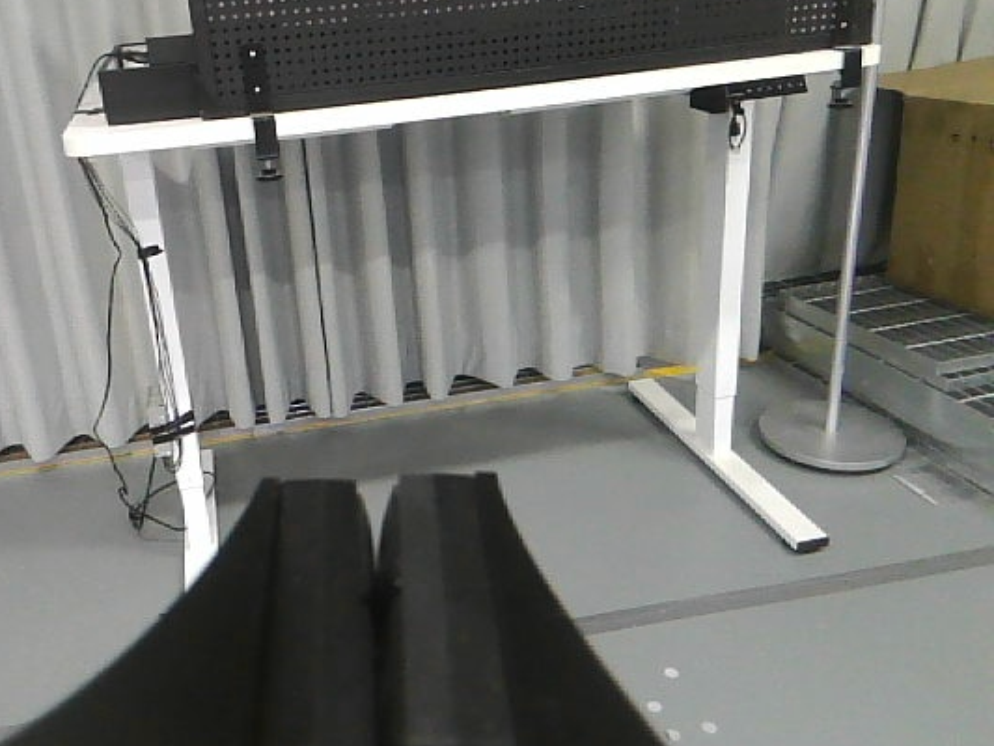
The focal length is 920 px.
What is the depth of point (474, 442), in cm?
203.7
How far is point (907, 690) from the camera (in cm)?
130.3
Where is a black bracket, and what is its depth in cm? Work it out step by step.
Location: (258, 94)
Endpoints: (251, 43), (271, 180)
Size in pixels = √((271 - 251)² + (180 - 43)²) = 138 px
Actual size ≈ 17.7 cm
Depth = focal length × actual size / size in pixels = 920 × 17.7 / 138 = 118.0 cm
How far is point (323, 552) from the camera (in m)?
0.096
